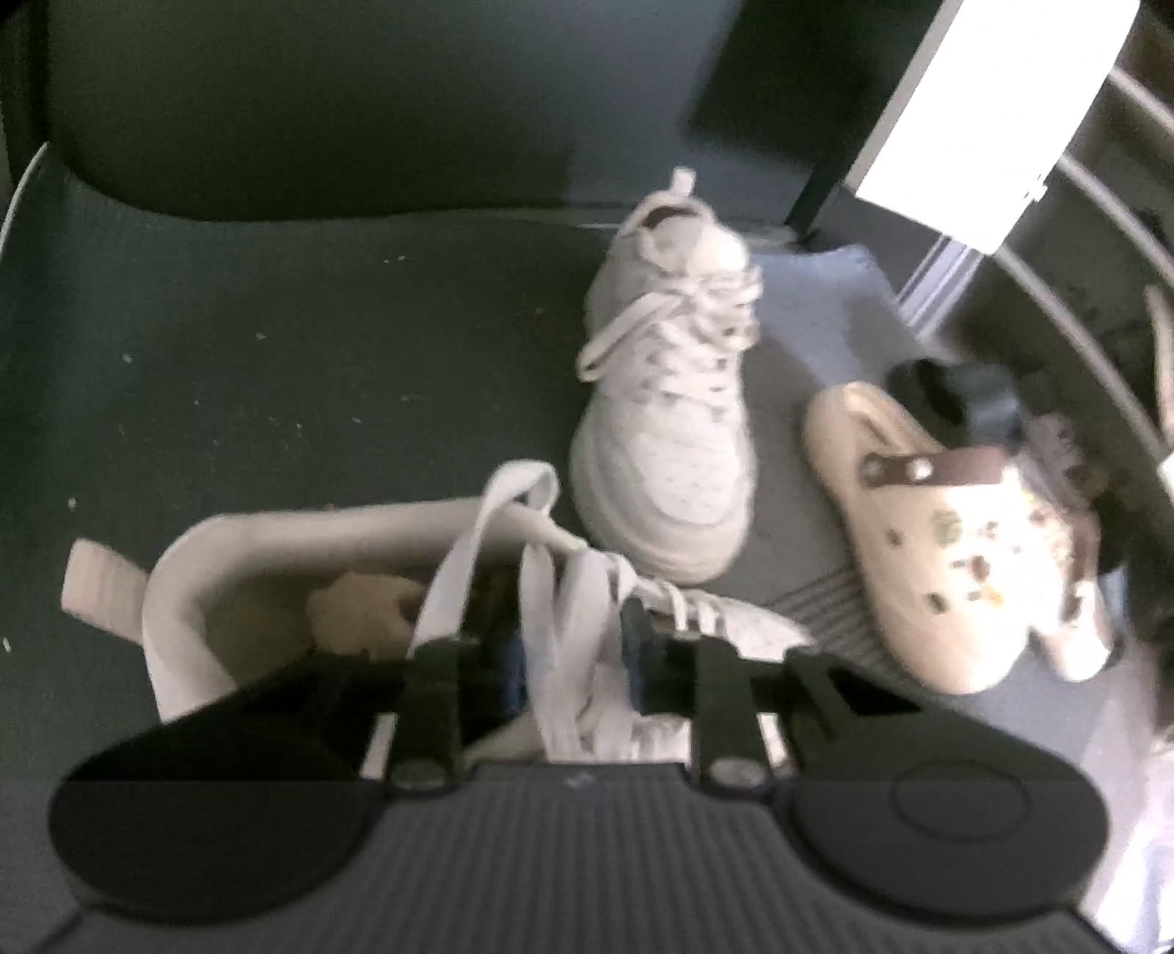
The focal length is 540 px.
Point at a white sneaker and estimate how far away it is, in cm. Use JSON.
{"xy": [662, 452], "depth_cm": 26.4}
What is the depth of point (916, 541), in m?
0.30
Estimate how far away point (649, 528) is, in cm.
24.9
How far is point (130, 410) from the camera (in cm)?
24.1
